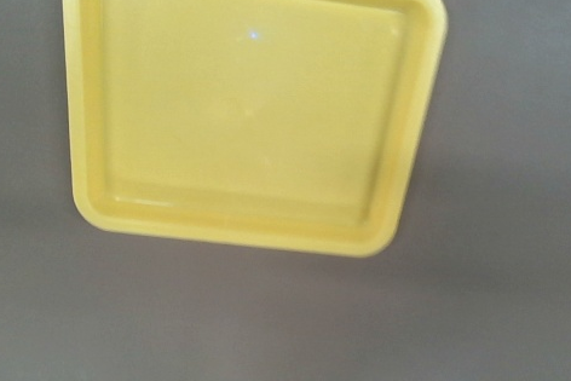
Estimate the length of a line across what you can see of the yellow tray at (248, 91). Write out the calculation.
Real size ≈ 33.0 cm
Edge pixels: (68, 81), (423, 117)
Apparent size = √((423 − 68)² + (117 − 81)²) = 357 px
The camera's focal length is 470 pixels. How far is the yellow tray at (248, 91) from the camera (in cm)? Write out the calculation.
Depth = focal length × real size ÷ apparent size = 470 × 33.0 ÷ 357 = 43.4 cm
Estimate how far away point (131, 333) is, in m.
0.569
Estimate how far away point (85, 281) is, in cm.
53.6
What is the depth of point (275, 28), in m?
0.431
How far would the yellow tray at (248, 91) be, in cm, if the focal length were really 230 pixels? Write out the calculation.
Depth = focal length × real size ÷ apparent size = 230 × 33.0 ÷ 357 = 21.3 cm
